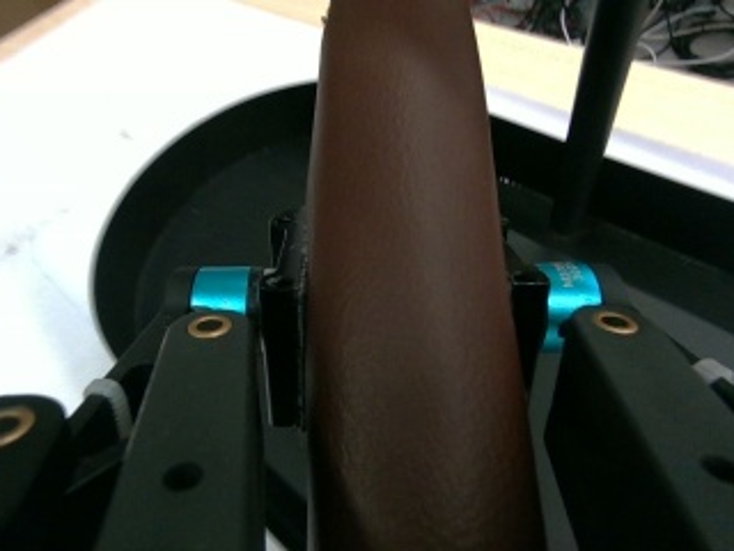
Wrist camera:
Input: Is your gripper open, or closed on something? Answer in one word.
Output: Closed
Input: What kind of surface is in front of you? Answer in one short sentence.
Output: It is a tabletop with a white covering and a pale wood-coloured edge.
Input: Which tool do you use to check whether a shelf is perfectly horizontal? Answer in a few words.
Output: A spirit level
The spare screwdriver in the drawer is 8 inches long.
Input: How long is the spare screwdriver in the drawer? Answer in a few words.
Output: 8 inches
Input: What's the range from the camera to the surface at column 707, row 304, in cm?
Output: Maybe 16.3 cm.
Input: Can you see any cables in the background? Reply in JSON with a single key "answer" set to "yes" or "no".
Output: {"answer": "yes"}
